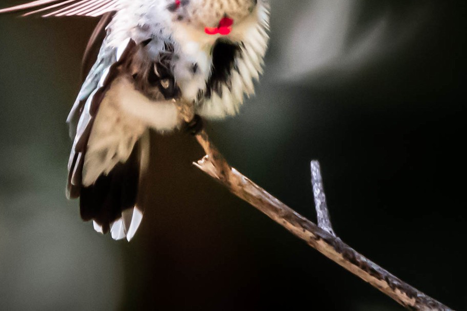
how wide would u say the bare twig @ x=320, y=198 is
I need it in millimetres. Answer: About 2 millimetres
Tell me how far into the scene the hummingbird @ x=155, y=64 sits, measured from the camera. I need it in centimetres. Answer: About 17.1 centimetres
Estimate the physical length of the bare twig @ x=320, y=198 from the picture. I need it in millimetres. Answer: About 17 millimetres
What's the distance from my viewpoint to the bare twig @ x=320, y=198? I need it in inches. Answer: About 7.1 inches
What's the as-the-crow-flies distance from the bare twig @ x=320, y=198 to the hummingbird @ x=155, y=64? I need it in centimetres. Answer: About 5.1 centimetres
